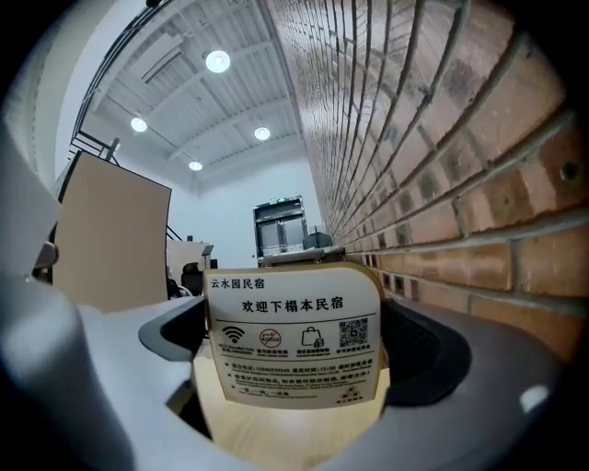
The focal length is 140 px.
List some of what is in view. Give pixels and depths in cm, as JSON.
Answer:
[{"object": "card stand", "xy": [293, 340], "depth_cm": 6.7}]

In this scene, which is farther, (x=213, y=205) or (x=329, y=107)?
(x=213, y=205)

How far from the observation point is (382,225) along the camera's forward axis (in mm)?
348

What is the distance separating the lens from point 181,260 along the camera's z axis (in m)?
2.723

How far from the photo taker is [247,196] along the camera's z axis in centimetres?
507.0

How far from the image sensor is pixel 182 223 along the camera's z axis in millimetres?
4619

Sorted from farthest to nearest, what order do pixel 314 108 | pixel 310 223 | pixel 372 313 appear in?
1. pixel 310 223
2. pixel 314 108
3. pixel 372 313

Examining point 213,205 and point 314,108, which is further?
point 213,205

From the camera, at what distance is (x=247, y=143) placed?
492.9 centimetres

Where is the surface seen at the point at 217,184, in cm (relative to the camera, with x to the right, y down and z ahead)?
(-328.0, -205.7, 539.7)

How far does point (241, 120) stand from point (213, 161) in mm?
2557

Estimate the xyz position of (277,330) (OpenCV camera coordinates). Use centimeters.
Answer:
(-0.9, 5.7, 7.0)

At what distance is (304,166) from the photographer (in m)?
4.807

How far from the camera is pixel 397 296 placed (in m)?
0.288

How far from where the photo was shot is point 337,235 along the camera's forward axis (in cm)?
132.8

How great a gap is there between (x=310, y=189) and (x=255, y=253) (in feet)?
9.606

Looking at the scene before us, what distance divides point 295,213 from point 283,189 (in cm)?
103.0

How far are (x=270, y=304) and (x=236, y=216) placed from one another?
17.824 ft
